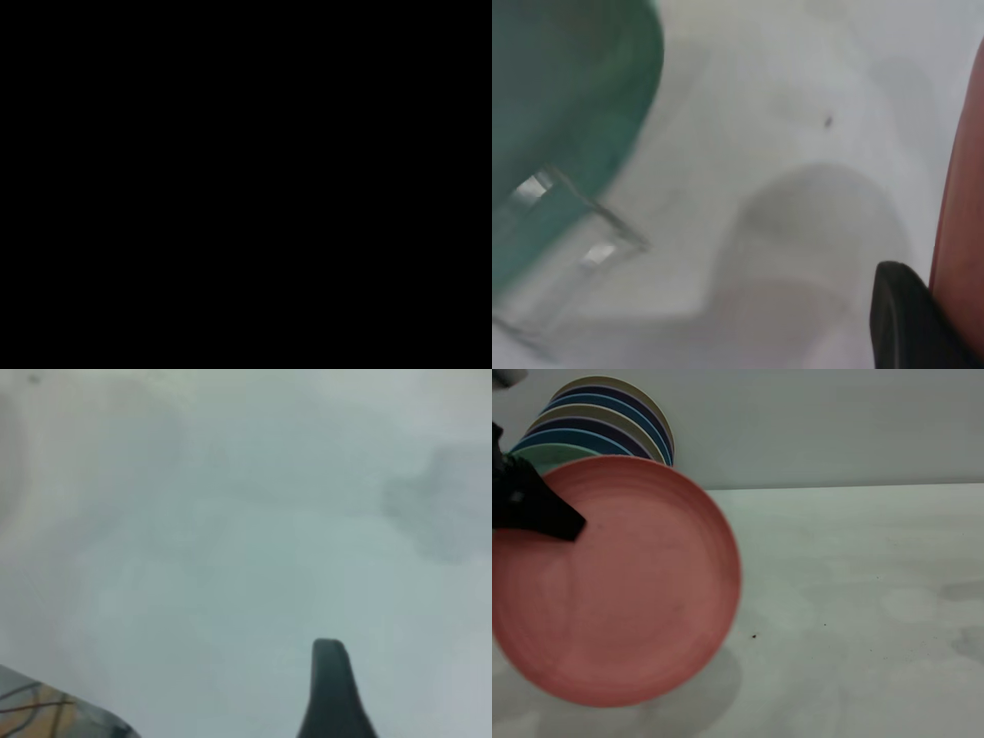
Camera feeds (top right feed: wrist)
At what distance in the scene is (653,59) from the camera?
0.212 m

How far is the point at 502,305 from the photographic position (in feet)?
0.598

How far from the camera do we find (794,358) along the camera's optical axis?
0.187 m

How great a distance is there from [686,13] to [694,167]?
2.89 inches

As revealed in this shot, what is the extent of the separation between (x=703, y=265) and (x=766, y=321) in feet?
0.110

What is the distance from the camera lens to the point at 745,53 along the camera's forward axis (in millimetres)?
216

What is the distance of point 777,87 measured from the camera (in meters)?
0.214

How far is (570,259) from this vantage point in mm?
189

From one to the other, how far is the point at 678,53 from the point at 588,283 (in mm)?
106

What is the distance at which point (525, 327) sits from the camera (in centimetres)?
18.1

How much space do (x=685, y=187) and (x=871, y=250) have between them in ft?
0.273

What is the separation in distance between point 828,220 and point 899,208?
0.105 ft

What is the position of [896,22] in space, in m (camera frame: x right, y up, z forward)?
(0.073, 0.081, 0.229)

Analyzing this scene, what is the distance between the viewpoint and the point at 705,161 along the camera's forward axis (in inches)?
7.96

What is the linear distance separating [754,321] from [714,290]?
0.020 m

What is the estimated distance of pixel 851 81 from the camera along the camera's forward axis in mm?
218

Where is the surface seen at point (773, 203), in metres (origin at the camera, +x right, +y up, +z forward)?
(0.013, -0.005, 0.201)

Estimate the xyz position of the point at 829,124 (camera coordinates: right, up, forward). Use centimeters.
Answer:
(3.9, 3.0, 21.2)
